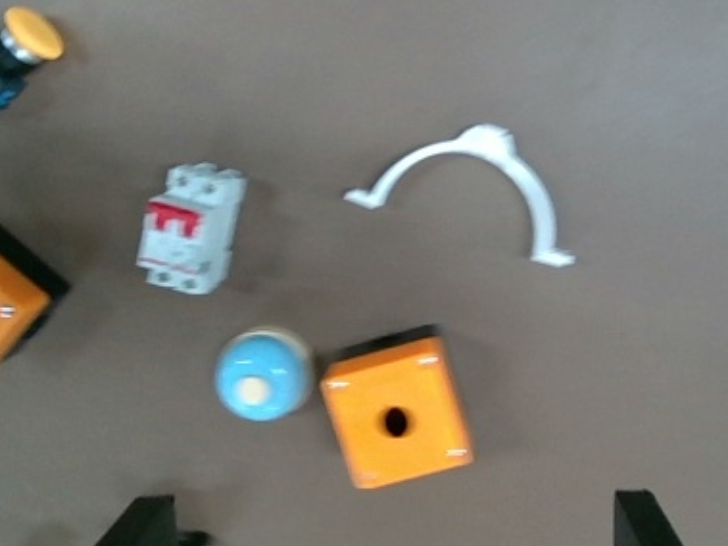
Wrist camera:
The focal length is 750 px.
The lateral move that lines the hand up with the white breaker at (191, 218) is 139 mm left.
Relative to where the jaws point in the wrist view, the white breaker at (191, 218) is 37 mm up.
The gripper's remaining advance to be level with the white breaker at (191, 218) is 290 mm.
